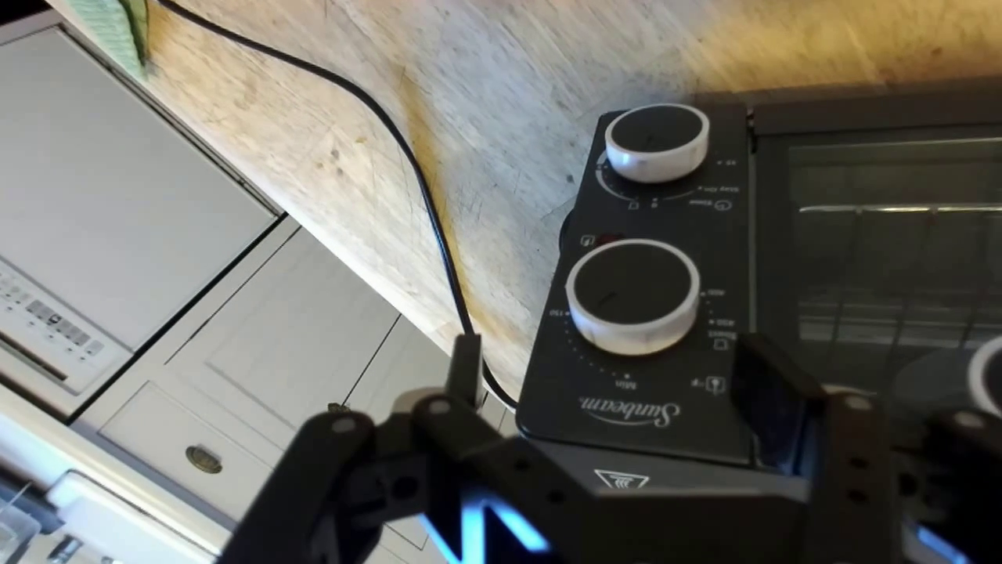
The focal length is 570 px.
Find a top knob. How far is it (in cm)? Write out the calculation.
Location: (659, 134)
Edge pixels: (606, 143), (707, 143)
Apparent size = 707 - 606 = 101 px
True size: about 4.0 cm
Depth = focal length * true size / apparent size = 570 * 4.0 / 101 = 22.6 cm
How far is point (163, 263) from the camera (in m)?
1.222
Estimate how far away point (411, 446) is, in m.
0.113
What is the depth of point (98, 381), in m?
1.057
